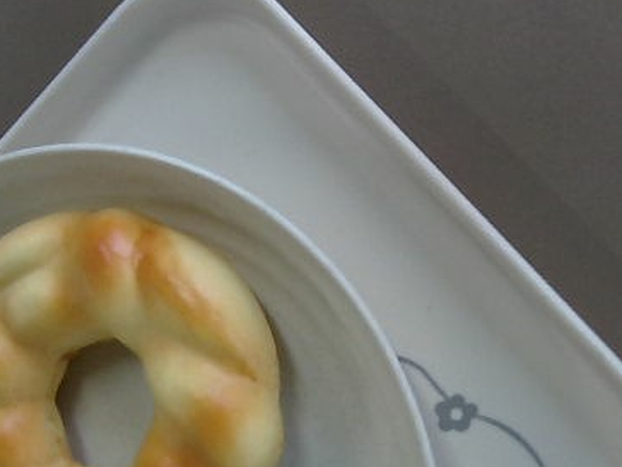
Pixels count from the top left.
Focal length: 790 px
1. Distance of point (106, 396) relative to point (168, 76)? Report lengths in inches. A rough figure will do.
4in
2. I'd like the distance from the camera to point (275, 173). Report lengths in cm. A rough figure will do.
21cm
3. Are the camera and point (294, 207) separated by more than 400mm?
no
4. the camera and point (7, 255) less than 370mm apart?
yes
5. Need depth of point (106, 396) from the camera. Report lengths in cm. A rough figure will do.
23cm
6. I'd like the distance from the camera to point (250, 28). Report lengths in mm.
218mm
